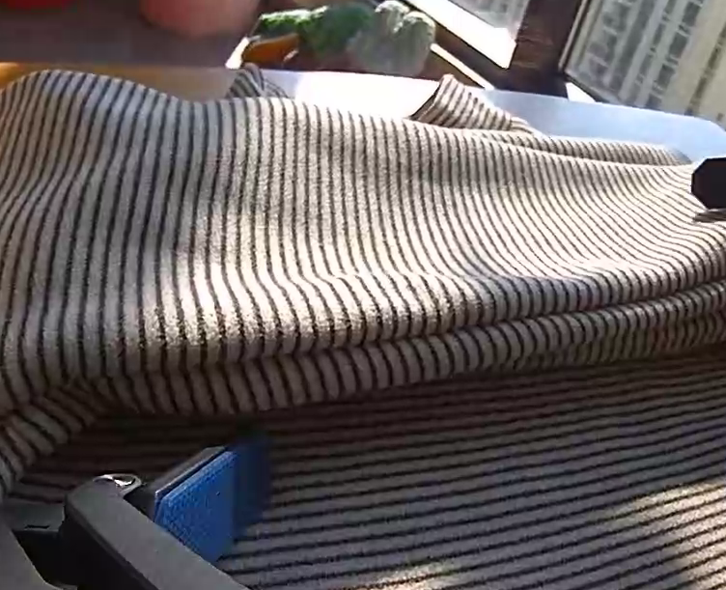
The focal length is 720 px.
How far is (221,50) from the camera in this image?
1689 mm

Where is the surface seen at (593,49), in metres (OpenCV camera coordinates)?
(0.416, -0.457, 1.226)

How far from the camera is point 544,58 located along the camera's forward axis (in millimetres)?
1260

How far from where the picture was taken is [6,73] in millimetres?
298

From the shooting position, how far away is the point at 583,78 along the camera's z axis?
4.134ft

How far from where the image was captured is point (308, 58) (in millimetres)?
1547

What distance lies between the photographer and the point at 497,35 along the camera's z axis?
4.577ft

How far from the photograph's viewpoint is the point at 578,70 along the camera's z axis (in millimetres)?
1265

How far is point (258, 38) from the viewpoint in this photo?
1.608m

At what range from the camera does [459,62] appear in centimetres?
133.3
